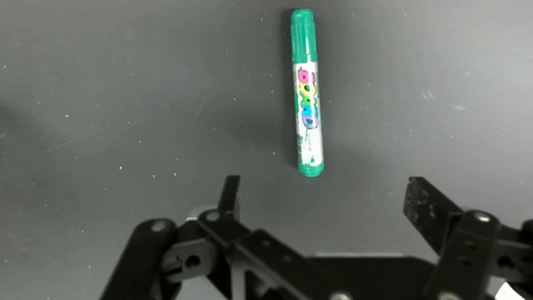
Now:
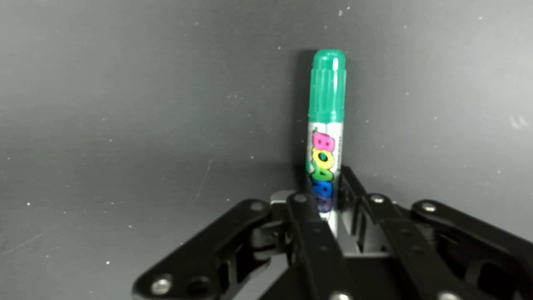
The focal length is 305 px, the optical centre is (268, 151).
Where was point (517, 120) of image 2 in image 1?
[428, 94]
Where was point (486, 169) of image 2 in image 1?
[403, 129]
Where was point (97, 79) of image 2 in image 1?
[128, 27]
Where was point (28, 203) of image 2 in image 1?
[67, 115]
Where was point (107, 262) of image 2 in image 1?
[120, 167]
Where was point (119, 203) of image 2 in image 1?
[134, 123]
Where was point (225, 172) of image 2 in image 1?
[214, 108]
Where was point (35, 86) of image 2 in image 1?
[82, 26]
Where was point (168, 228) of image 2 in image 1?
[168, 146]
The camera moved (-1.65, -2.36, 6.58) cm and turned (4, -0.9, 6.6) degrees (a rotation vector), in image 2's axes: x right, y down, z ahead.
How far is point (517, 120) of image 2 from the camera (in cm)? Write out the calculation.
Match in image 1: (428, 94)
Lens distortion: small
With the camera's turn undone = (428, 94) rotated by (-4, 0.9, -6.6) degrees = (426, 97)
Disparity in x = 426 - 517 = -91 px
Pixels from centre = 426 - 268 = 158 px
Depth = (focal length * move right - pixels from centre * move ahead) / disparity = (305 * (-1.65) - 158 * 6.58) / (-91) = (-503.25 - 1039.64) / (-91) = -1542.89 / (-91) = 17.0 cm
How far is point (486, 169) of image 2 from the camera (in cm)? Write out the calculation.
Match in image 1: (403, 129)
Lens distortion: small
With the camera's turn undone = (403, 129) rotated by (-4, 0.9, -6.6) degrees = (406, 135)
Disparity in x = 406 - 486 = -80 px
Pixels from centre = 406 - 268 = 138 px
Depth = (focal length * move right - pixels from centre * move ahead) / disparity = (305 * (-1.65) - 138 * 6.58) / (-80) = (-503.25 - 908.04) / (-80) = -1411.29 / (-80) = 17.6 cm
